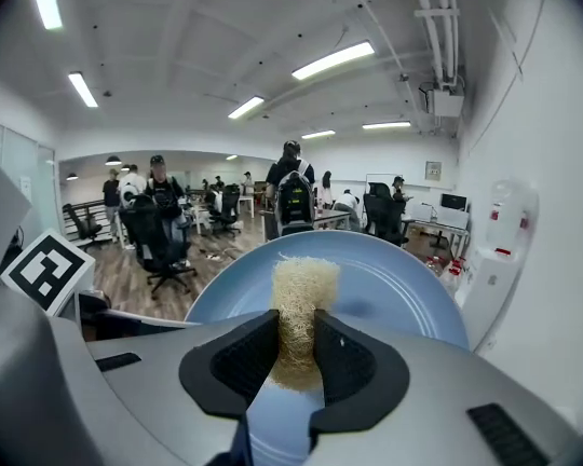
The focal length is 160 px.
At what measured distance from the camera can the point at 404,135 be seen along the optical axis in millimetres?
3938

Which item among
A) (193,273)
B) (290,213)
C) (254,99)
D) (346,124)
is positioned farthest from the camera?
(346,124)

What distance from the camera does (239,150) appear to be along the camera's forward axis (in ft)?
15.797

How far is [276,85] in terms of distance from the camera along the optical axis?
3060 mm

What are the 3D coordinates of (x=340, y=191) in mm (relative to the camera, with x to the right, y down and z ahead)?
(1821, -1550, 5811)

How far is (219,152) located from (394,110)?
5.046m

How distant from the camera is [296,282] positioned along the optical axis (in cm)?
10.6

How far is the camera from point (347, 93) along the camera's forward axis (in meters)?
3.045

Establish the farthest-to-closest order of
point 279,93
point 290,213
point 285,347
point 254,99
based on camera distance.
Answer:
point 279,93
point 254,99
point 290,213
point 285,347

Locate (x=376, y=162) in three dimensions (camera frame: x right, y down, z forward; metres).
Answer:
(2.767, -2.331, 4.735)

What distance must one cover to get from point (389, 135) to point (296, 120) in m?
3.072

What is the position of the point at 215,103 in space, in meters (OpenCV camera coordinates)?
(-2.113, -3.569, 3.565)

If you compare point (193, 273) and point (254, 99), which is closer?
point (193, 273)

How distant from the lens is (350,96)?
3.167 metres

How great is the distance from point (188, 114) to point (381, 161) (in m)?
5.847

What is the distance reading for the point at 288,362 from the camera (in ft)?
0.318

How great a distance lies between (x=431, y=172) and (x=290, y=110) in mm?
4536

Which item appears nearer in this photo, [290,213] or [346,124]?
[290,213]

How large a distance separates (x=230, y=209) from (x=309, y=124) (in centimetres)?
410.5

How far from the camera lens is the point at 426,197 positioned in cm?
394.8

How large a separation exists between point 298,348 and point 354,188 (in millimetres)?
6062

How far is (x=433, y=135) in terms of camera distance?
11.051 ft

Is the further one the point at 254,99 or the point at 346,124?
the point at 346,124
